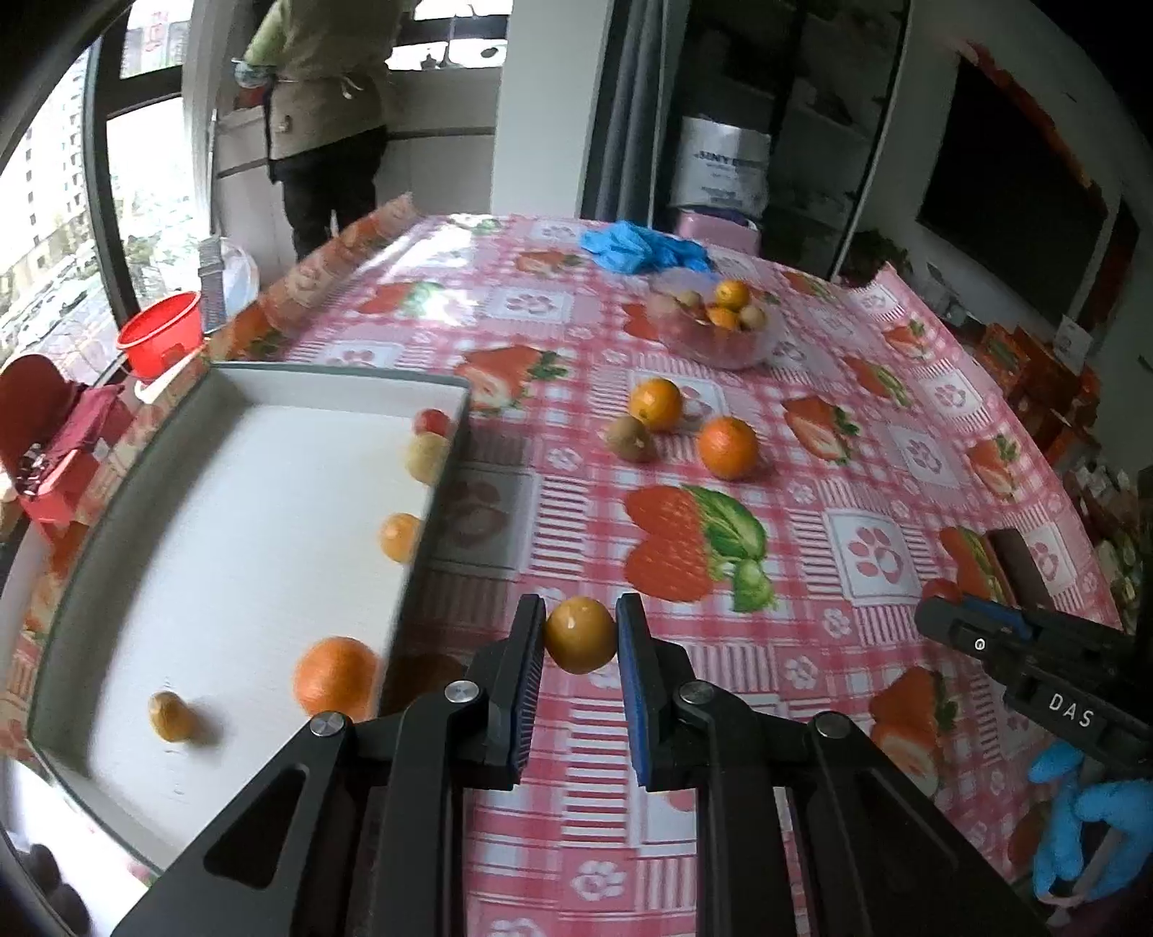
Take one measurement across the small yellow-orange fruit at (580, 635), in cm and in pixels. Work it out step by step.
True size ≈ 2.1 cm
Endpoints: (580, 596), (580, 675)
Size in pixels = 675 - 596 = 79 px
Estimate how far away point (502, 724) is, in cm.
7.1
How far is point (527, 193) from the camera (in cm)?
107.9
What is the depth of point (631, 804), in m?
0.14
